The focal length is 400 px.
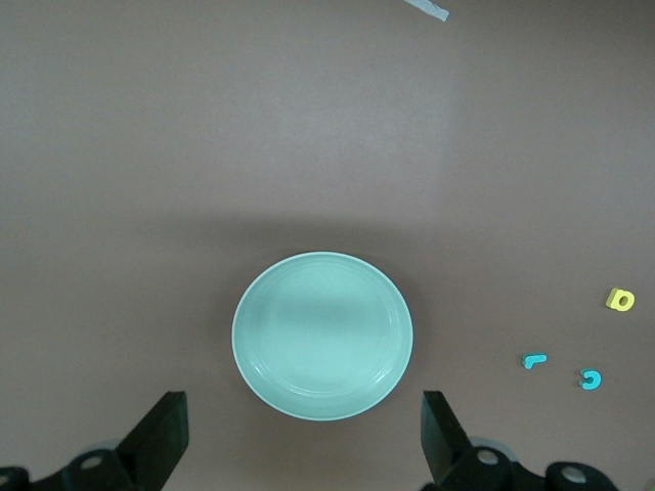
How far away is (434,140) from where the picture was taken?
418mm

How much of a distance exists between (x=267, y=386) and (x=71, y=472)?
14.43 inches

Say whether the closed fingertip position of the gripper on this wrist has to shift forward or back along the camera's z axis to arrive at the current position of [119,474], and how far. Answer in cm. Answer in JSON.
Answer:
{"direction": "back", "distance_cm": 6.6}

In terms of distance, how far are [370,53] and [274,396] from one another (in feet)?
1.262

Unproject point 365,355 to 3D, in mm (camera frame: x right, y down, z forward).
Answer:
(41, 122, 459)

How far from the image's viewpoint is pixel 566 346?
467 millimetres

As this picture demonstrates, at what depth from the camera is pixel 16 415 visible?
0.474m

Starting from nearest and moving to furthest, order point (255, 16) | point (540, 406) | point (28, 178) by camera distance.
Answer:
point (255, 16) → point (28, 178) → point (540, 406)

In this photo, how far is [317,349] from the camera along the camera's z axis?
0.458m

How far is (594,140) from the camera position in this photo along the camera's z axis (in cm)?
42.1

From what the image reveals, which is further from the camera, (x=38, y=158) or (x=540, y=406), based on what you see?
(x=540, y=406)

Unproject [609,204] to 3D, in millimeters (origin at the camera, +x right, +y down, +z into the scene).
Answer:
(308, -51, 435)

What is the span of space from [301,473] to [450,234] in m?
0.348

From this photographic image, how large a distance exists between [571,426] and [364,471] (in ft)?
0.865

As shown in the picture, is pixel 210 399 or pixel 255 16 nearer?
pixel 255 16

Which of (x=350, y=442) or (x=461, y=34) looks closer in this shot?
(x=461, y=34)

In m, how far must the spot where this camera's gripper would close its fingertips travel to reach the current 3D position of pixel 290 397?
0.315

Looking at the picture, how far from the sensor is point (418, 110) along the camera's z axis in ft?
1.352

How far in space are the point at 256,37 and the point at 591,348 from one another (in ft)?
1.682

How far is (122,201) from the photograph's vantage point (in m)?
0.426

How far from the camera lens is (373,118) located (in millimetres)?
413

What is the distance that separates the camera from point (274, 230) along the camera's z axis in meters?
0.435

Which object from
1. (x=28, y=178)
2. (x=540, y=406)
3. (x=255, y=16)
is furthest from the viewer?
(x=540, y=406)

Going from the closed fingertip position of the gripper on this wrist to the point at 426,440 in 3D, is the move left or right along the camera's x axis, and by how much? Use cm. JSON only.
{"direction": "right", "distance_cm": 4.4}

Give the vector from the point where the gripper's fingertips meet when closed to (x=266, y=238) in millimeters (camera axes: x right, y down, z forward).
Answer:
(-60, -74, 272)

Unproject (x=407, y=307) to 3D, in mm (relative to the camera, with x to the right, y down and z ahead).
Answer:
(83, 62, 426)

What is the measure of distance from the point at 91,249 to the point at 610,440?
0.663m
